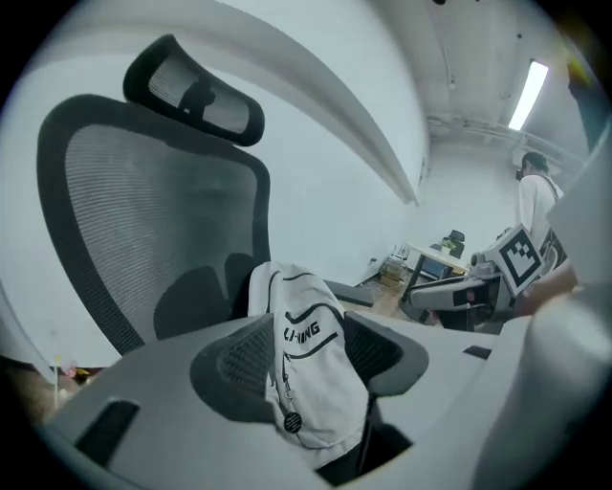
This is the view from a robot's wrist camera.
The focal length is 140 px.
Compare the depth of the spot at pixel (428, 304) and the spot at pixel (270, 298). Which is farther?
the spot at pixel (270, 298)
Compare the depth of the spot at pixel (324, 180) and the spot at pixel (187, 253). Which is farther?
the spot at pixel (324, 180)
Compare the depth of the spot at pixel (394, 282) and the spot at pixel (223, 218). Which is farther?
the spot at pixel (394, 282)
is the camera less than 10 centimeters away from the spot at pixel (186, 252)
nope
